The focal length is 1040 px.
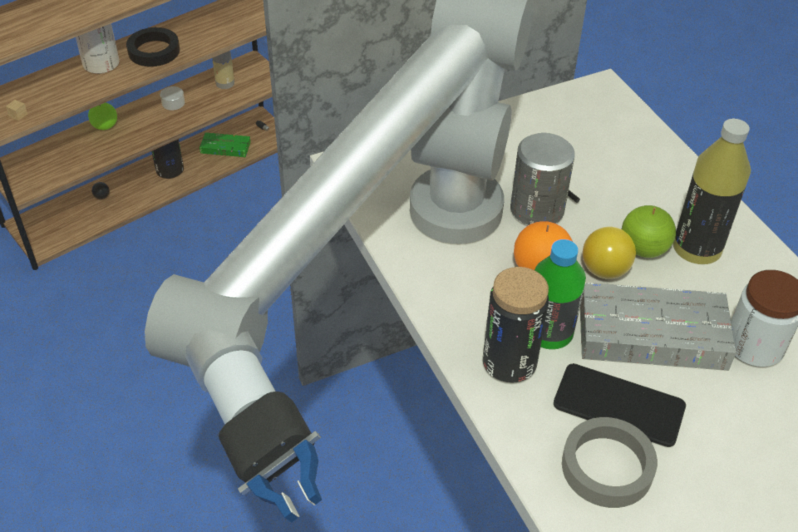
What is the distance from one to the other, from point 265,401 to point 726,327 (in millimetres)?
561

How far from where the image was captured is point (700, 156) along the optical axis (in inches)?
50.19

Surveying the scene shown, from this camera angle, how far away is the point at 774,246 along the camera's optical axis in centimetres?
137.8

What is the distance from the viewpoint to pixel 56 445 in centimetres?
195.2

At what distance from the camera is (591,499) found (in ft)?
3.634

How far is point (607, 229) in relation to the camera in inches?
51.41

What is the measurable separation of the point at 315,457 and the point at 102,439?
41.80 inches

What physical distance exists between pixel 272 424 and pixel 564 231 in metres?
0.474

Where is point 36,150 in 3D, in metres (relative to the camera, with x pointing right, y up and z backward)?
(-0.784, 0.249, -2.245)

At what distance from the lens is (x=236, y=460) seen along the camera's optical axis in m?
1.027

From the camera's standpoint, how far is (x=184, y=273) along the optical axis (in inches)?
88.67

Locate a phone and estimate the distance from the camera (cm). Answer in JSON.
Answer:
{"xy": [620, 402], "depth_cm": 119.2}

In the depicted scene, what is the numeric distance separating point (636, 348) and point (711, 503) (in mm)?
198

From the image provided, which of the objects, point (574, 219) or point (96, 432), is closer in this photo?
point (574, 219)

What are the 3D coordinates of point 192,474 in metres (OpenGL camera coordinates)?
(-0.381, -0.384, -1.913)

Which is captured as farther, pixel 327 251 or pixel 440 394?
pixel 440 394

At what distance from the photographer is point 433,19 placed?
1.235 m

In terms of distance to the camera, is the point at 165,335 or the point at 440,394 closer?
the point at 165,335
